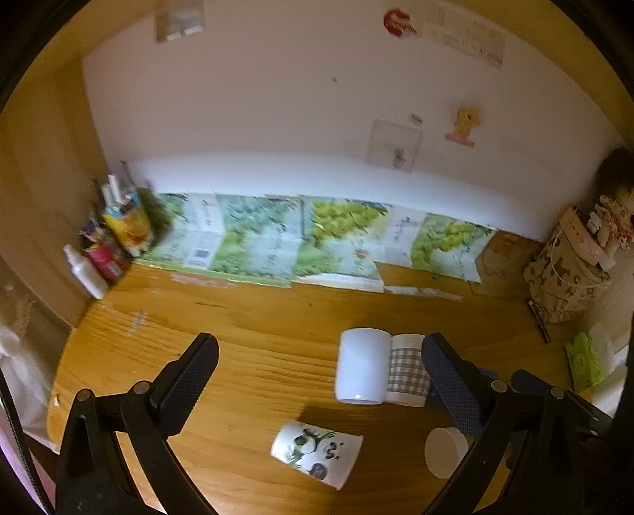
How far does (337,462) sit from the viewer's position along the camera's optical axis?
0.581 feet

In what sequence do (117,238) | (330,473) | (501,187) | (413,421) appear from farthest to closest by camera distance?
(117,238) → (501,187) → (413,421) → (330,473)

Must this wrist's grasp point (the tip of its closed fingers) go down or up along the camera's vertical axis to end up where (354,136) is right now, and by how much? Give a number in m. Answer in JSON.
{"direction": "up", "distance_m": 0.207}

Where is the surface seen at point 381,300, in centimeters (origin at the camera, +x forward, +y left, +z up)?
(37.8, -10.3, -5.6)

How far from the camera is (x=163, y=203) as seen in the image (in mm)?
410

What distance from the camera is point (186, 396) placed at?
7.5cm

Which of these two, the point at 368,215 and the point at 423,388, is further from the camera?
the point at 368,215

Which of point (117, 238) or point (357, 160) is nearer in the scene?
point (357, 160)

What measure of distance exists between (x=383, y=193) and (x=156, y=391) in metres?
0.367

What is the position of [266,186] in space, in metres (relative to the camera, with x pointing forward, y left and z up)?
(0.369, 0.081, 0.125)

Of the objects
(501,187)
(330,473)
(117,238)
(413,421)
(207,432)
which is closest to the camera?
(330,473)

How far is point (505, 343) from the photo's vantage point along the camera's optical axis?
32.3 cm

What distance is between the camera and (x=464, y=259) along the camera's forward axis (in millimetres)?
434

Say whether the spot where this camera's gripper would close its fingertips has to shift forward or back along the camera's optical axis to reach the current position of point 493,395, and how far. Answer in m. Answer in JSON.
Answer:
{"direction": "back", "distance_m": 0.074}

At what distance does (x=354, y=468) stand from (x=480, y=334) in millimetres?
293

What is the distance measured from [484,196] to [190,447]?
56.9 centimetres

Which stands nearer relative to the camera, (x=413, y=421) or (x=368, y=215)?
(x=413, y=421)

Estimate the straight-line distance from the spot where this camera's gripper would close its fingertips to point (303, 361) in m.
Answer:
0.204

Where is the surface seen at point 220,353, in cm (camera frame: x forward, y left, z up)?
(30.8, 13.6, -12.4)

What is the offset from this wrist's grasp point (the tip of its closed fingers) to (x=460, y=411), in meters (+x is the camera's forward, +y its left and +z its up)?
(-0.066, -0.051, -0.017)

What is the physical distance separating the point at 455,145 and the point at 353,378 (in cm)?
33.3

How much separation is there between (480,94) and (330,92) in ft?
0.659

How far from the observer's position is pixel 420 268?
1.386 ft

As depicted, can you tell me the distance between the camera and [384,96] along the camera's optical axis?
0.242 metres

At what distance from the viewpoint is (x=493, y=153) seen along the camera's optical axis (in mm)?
263

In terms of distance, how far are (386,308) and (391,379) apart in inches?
5.15

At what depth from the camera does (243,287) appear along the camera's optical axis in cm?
38.1
